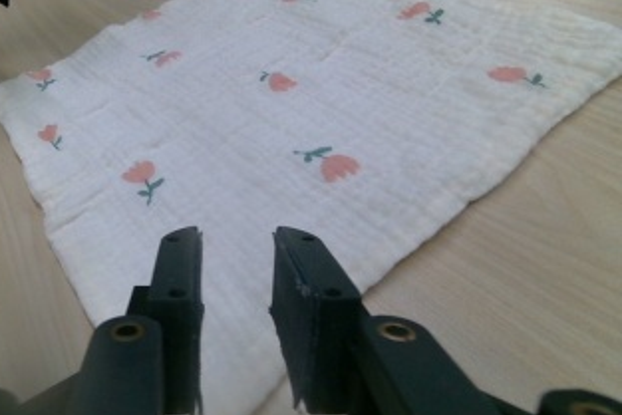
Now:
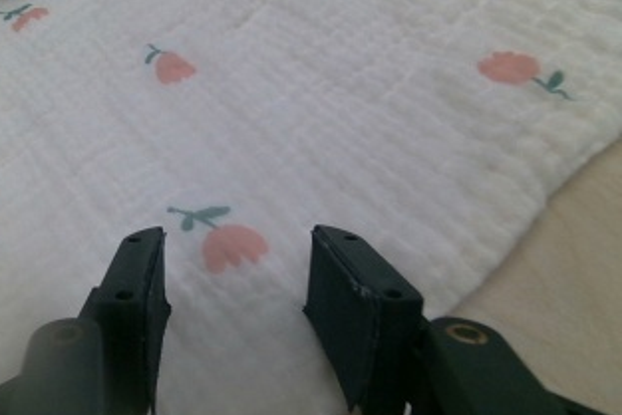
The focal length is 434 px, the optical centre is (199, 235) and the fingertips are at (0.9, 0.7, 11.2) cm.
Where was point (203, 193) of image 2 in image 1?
[313, 142]
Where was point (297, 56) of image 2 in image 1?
[366, 74]
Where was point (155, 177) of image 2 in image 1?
[280, 138]
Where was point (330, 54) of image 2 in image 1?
[389, 72]
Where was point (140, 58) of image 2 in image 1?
[255, 78]
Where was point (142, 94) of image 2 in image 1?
[260, 97]
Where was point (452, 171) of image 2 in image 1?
[477, 126]
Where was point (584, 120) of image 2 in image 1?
[557, 98]
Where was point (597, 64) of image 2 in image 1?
[561, 70]
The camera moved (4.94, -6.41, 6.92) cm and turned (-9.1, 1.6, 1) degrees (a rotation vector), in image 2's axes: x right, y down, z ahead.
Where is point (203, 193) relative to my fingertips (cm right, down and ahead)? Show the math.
Match in image 1: (313, 142)
Lens distortion: small
Without the rotation = (313, 142) rotated by (9.1, -1.6, -1) degrees = (303, 66)
Shift in y = 66 - 193 = -127 px
Pixels from centre = 66 - 235 = -169 px
Depth = (focal length · move down - pixels from centre · move ahead) / shift = (434 · (-6.41) - (-169) · 6.92) / (-127) = (-2781.94 - (-1169.48)) / (-127) = -1612.46 / (-127) = 12.7 cm
Right of the camera = (x - centre x) · depth / focal length = (203 - 199) · 12.7 / 434 = 0.1 cm
Down from the camera = (y - centre y) · depth / focal length = (193 - 235) · 12.7 / 434 = -1.2 cm
From the fingertips = (right, down, depth) - fingertips = (0.1, -1.2, 12.7) - (0.9, 0.7, 11.2) = (-0.8, -1.9, 1.5) cm
Between the fingers? no
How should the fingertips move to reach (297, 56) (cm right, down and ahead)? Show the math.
Match in image 1: (366, 74)
Lens distortion: small
Without the rotation = (366, 74) rotated by (9.1, -1.6, -1) degrees = (361, -11)
Shift in y = -11 - 56 = -67 px
Pixels from centre = -11 - 235 = -246 px
Depth = (focal length · move down - pixels from centre · move ahead) / shift = (434 · (-6.41) - (-246) · 6.92) / (-67) = (-2781.94 - (-1702.32)) / (-67) = -1079.62 / (-67) = 16.1 cm
Right of the camera = (x - centre x) · depth / focal length = (297 - 199) · 16.1 / 434 = 3.6 cm
Down from the camera = (y - centre y) · depth / focal length = (56 - 235) · 16.1 / 434 = -6.6 cm
From the fingertips = (right, down, depth) - fingertips = (3.6, -6.6, 16.1) - (0.9, 0.7, 11.2) = (2.7, -7.3, 4.9) cm
Between the fingers? no
